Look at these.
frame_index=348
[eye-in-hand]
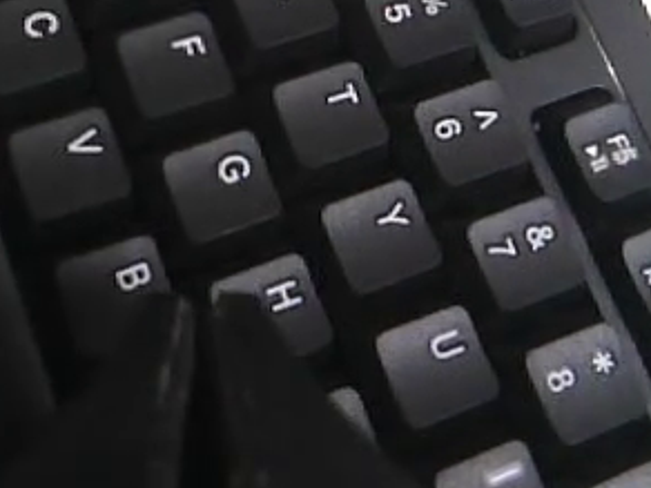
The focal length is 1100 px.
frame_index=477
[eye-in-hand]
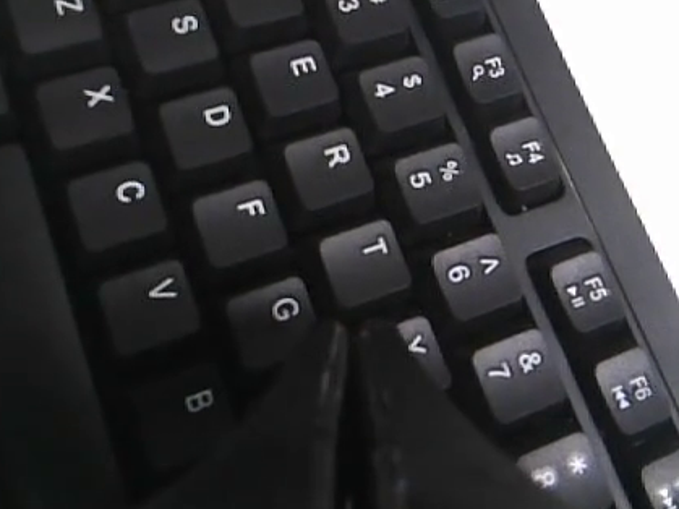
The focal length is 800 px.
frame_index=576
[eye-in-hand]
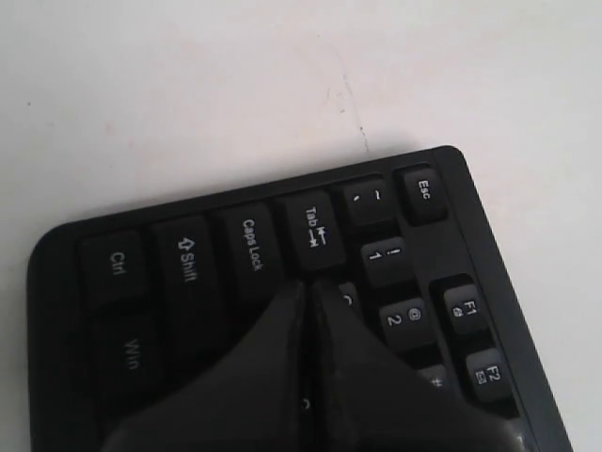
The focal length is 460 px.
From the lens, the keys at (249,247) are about 13.4cm away.
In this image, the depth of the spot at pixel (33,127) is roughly 15.4cm.
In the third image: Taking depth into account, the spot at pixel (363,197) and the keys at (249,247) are 3.8cm apart.
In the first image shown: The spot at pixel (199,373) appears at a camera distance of 10.3cm.
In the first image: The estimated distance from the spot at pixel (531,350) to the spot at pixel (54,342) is 6.4cm.
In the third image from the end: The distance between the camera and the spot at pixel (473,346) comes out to 15.5cm.
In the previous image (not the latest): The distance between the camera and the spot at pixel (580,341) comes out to 14.5cm.
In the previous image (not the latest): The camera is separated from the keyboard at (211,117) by 14.3cm.
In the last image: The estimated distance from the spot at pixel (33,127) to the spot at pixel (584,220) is 20.0cm.
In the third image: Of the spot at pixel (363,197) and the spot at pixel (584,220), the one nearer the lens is the spot at pixel (363,197).
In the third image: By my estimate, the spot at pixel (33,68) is 16.0cm from the camera.
